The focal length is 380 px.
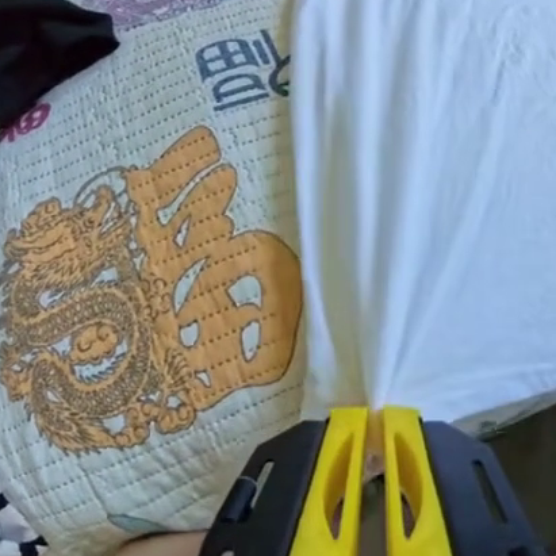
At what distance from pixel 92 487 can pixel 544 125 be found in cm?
38.9

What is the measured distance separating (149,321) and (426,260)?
0.520ft

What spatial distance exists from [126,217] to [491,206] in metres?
0.22

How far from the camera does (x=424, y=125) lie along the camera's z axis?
0.754ft

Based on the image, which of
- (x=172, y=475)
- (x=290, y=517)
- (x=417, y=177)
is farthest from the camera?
(x=417, y=177)

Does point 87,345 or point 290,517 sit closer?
point 290,517

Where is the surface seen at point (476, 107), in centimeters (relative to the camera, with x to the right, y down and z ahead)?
(13.0, -13.1, 24.1)

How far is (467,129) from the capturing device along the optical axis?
0.23 metres

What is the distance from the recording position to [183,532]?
186 millimetres

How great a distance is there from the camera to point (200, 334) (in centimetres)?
20.3

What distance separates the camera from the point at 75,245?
218 mm

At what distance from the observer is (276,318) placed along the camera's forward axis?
205 millimetres

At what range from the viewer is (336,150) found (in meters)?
0.23

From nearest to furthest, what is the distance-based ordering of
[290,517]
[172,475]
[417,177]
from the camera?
[290,517], [172,475], [417,177]

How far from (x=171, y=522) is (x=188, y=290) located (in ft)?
0.43

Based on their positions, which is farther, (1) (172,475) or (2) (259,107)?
(2) (259,107)

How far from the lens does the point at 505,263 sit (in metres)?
0.22

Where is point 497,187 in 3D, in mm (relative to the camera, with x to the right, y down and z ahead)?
(139, -69, 226)

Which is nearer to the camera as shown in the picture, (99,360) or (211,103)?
(99,360)

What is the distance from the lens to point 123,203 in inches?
8.82

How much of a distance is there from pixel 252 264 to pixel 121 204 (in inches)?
3.49

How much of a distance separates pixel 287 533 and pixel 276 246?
16.3 cm

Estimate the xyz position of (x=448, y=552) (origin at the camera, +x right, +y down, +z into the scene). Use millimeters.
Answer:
(32, 53, 55)
